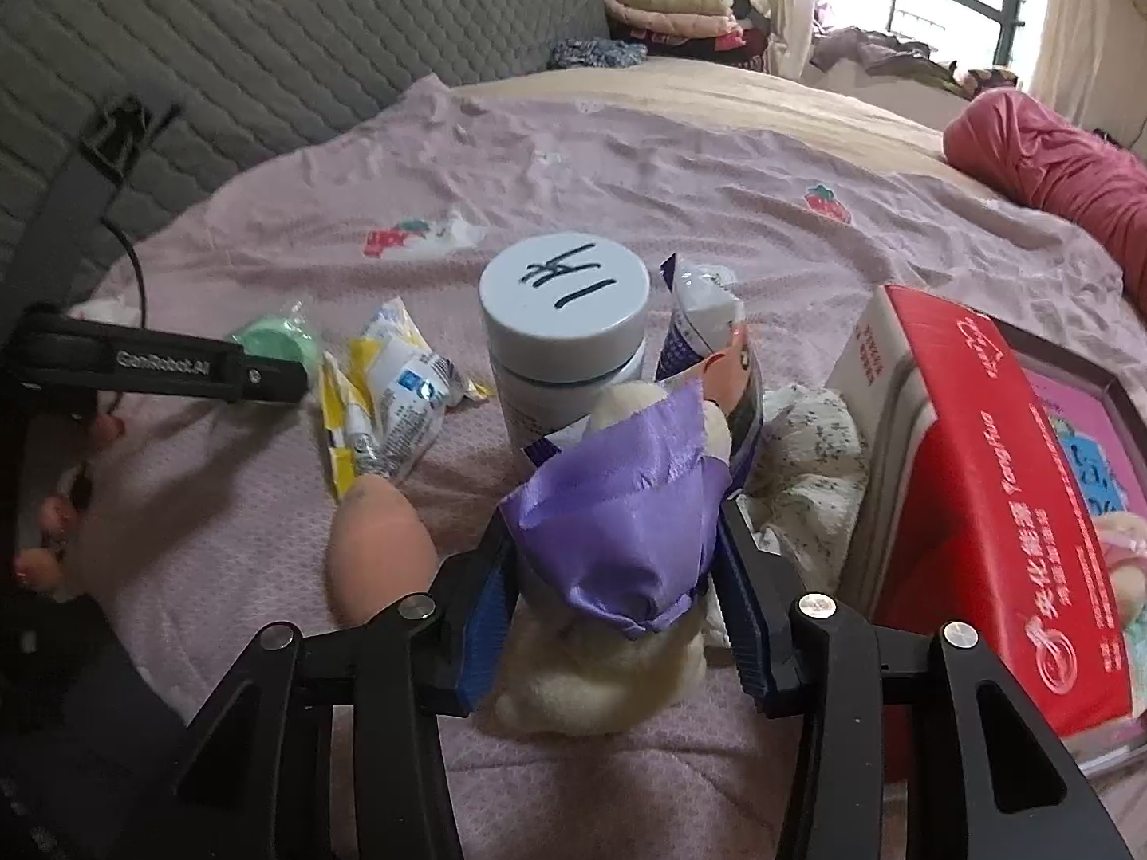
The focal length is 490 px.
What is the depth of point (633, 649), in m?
0.104
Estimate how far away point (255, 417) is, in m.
0.197
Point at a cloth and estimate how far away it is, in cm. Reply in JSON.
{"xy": [694, 26], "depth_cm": 147.6}
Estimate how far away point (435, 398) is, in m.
0.197
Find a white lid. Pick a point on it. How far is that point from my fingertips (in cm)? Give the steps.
Where the fingertips would meet: at (625, 519), depth ≈ 12.9 cm
White lid: at (561, 300), depth ≈ 13.1 cm
Forward = object depth − fingertip depth = 13.1 − 12.9 = 0.2 cm
Right of the fingertips ≈ -1.7 cm
Down from the fingertips ≈ -5.9 cm
Total distance = √(forward² + right² + down²) = √(0.2² + (-1.7)² + (-5.9)²) = 6.1 cm
